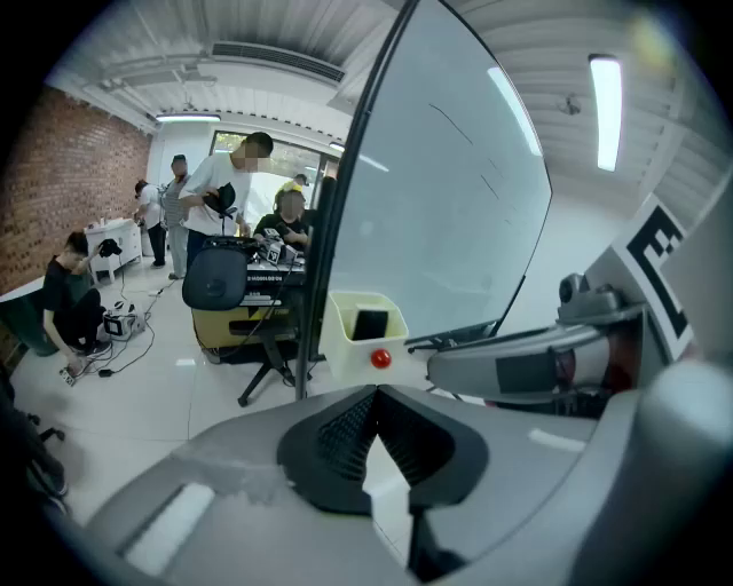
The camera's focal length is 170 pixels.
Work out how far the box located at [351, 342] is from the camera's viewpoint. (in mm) 222 millimeters
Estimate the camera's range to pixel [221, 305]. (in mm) 524 millimeters
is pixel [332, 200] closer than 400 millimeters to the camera yes
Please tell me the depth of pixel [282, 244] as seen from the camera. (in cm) 74.8 centimeters
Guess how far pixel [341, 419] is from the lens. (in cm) 6.5 centimeters
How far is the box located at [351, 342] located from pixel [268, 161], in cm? 415.9 centimeters
